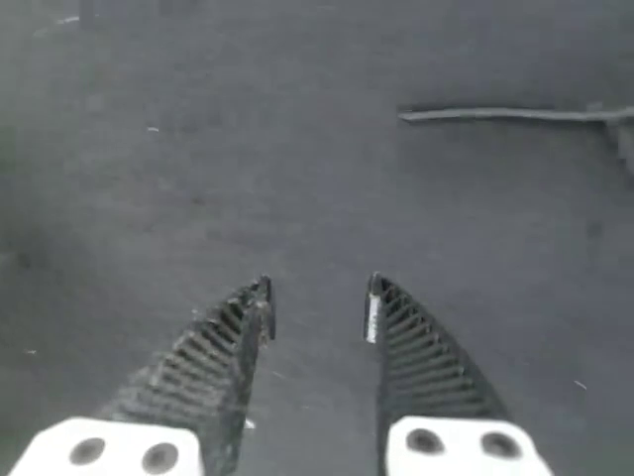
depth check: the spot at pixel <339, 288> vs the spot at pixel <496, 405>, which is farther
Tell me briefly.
The spot at pixel <339, 288>, by depth.
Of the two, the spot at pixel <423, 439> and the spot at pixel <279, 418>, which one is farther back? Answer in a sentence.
The spot at pixel <279, 418> is the farther one.
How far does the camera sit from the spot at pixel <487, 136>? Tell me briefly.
Roughly 17.5 cm from the viewpoint.
